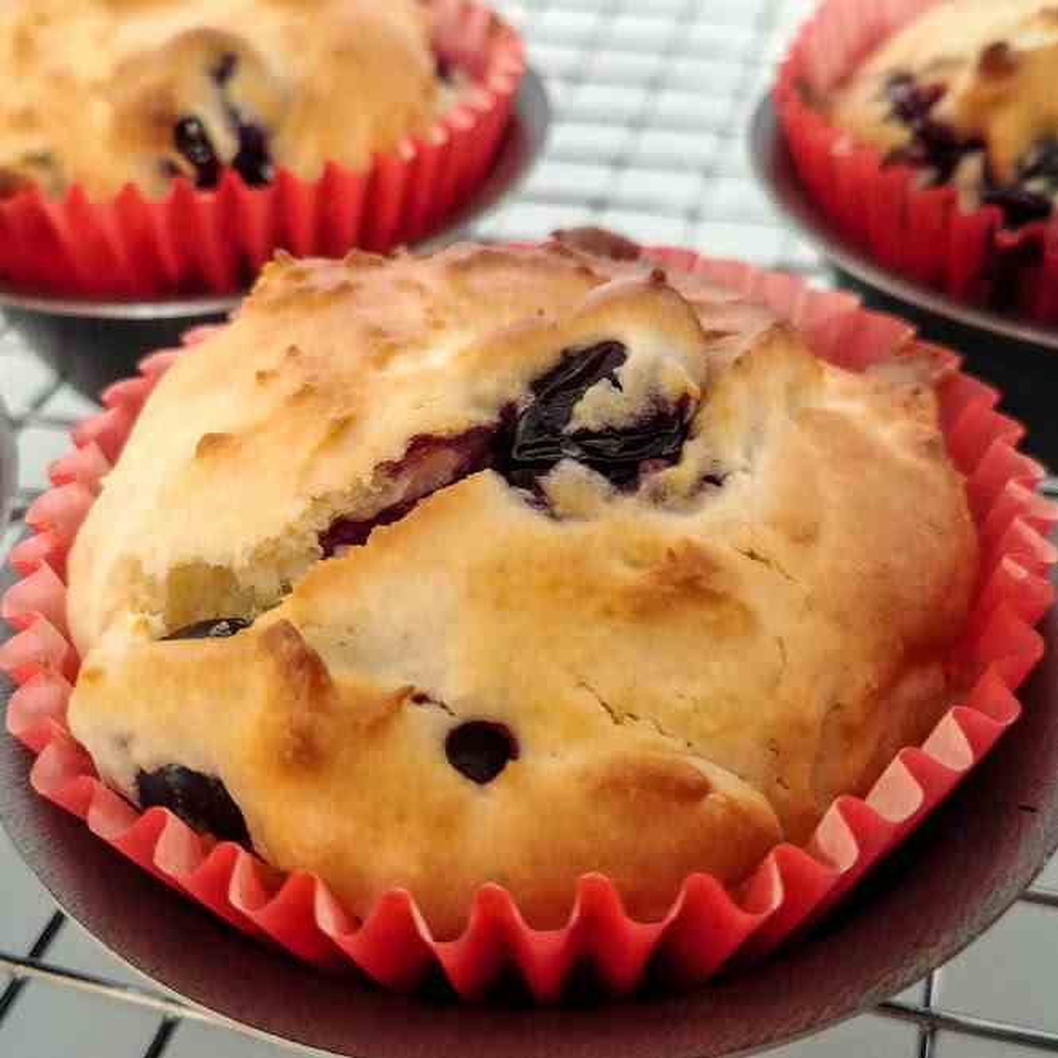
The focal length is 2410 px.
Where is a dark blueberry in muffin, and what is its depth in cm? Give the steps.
Pixel: (584, 446)
Endpoints: (505, 430), (686, 425)
Size in the image = √((686 - 505)² + (430 - 425)²) = 181 px
Actual size ≈ 1.4 cm
Depth = focal length × actual size / size in the image = 2410 × 1.4 / 181 = 18.6 cm
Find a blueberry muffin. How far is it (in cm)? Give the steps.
Pixel: (514, 576)
Endpoints: (69, 602), (972, 557)
Size in the image = √((972 - 69)² + (602 - 557)²) = 904 px
Actual size ≈ 6.8 cm
Depth = focal length × actual size / size in the image = 2410 × 6.8 / 904 = 18.1 cm
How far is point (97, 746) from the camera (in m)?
0.18
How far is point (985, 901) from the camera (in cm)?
17.4
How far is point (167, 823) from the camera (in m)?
0.17
